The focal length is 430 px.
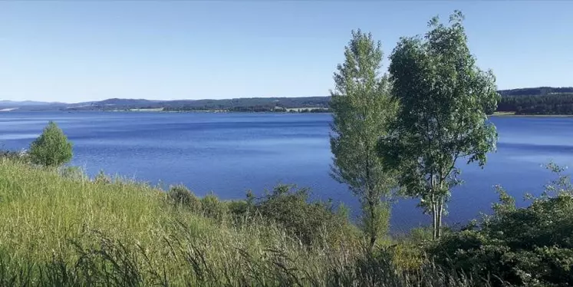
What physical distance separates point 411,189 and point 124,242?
42.4 feet

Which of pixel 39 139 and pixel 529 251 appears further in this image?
pixel 39 139

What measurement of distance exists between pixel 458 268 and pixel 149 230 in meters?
4.26

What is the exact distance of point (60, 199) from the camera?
7.02 m

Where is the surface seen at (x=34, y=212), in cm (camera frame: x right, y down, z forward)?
(-351, 97, 602)

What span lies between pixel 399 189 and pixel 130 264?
23697 mm

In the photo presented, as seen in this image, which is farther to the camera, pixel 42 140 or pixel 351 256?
pixel 42 140

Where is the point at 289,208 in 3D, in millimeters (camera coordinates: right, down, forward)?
(117, 2471, 16438)

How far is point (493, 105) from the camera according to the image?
15.1 m

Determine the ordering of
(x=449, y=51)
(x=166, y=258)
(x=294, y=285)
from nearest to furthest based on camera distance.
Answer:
1. (x=294, y=285)
2. (x=166, y=258)
3. (x=449, y=51)

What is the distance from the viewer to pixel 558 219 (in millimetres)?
7434

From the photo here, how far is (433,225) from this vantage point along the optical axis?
16.9 m

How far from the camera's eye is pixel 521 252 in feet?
20.0

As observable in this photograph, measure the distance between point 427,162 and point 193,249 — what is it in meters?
13.0

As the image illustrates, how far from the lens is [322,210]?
17.1m

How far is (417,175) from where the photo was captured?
15.8m

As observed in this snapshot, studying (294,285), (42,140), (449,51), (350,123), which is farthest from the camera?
(42,140)

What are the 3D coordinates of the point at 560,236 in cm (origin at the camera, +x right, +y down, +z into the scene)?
(426, 145, 671)

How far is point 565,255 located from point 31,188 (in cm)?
851

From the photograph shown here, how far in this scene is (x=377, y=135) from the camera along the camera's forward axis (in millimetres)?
24688

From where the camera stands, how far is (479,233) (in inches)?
278

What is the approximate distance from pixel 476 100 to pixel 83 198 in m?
12.8
